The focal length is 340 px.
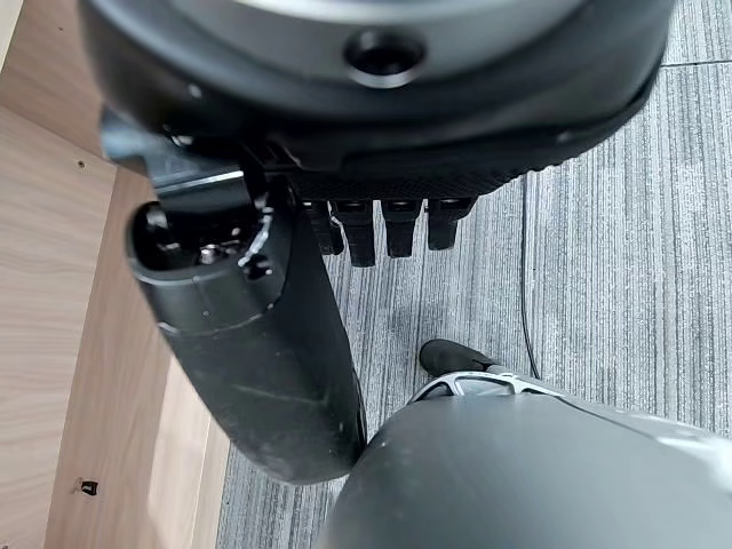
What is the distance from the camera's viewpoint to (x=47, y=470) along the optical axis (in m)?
0.609

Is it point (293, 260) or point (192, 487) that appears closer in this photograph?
point (293, 260)

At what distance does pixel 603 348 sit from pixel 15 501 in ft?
3.178

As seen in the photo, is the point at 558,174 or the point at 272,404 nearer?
the point at 272,404

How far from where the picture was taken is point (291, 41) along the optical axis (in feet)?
0.136

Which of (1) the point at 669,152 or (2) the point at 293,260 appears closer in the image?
(2) the point at 293,260

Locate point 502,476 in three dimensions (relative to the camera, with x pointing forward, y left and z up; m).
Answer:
(0.077, -0.030, -0.042)

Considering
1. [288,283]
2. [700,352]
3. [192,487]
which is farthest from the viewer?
[192,487]

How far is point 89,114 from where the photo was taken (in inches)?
20.63

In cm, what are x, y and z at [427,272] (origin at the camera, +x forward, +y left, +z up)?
(59.1, -10.6, 2.2)

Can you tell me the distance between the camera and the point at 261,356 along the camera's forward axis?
6.7cm

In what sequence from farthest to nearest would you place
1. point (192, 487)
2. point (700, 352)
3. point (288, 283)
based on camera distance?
point (192, 487)
point (700, 352)
point (288, 283)

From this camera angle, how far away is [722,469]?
7.5 cm

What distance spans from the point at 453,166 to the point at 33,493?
877mm

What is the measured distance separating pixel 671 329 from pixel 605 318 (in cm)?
8.3

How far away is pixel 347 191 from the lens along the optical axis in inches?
2.75

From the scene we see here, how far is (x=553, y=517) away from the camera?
6.3cm

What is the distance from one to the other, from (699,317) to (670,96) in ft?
1.143

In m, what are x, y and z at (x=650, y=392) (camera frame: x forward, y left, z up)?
(0.482, -0.397, -0.150)

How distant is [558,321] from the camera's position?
526 mm

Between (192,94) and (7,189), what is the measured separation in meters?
0.712

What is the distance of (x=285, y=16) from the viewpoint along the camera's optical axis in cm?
3.9

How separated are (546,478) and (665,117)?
701mm
